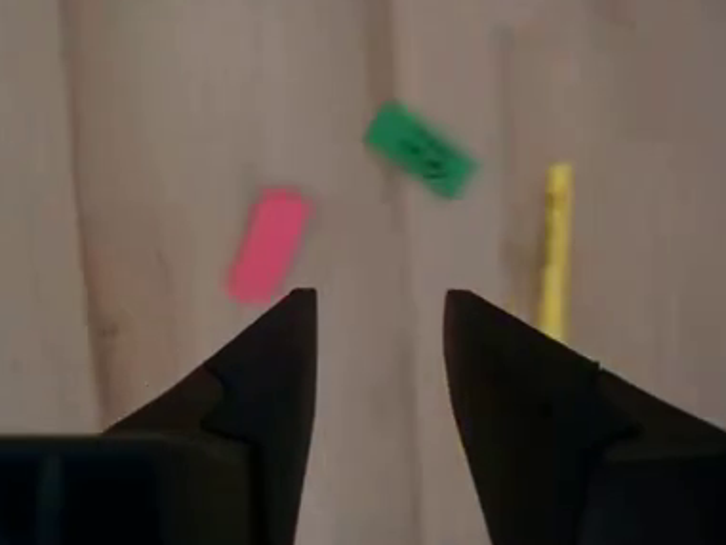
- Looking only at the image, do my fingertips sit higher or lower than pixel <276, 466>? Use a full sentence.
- In the image, the fingertips appear higher than pixel <276, 466>.
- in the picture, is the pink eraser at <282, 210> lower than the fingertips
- No.
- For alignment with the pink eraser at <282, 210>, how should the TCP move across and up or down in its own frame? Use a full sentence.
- In gripper coordinates, pointing the fingers straight at the pink eraser at <282, 210> calls for a shift of 3.3 cm left and 3.0 cm down.
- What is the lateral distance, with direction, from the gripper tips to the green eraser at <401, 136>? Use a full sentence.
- The TCP must translate sideways to align with the green eraser at <401, 136>, by 1.8 cm right.
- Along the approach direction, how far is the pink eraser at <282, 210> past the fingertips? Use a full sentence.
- In the gripper's forward direction, the gap from the tips to the pink eraser at <282, 210> measures 14.8 cm.
